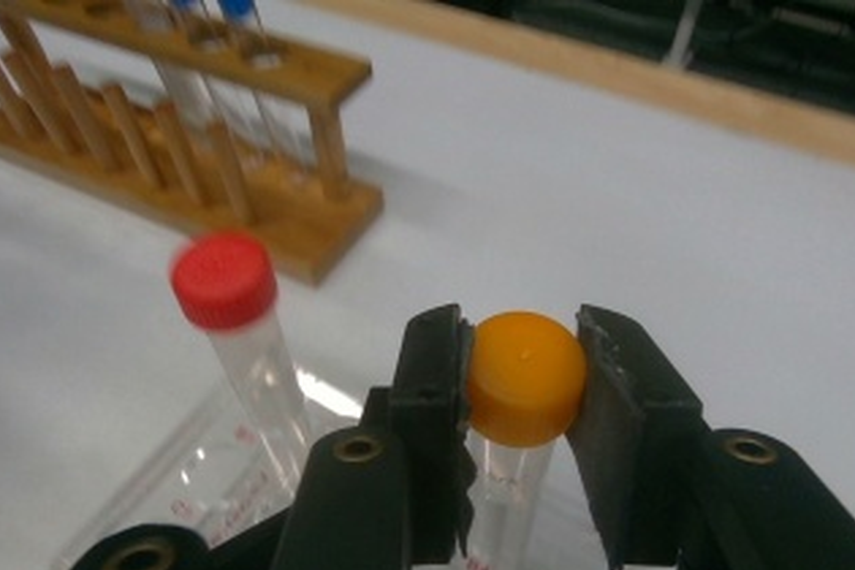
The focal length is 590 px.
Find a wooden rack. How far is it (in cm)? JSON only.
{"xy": [283, 210], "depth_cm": 30.0}
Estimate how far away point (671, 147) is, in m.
0.37
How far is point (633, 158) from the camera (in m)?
0.36
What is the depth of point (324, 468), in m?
0.07
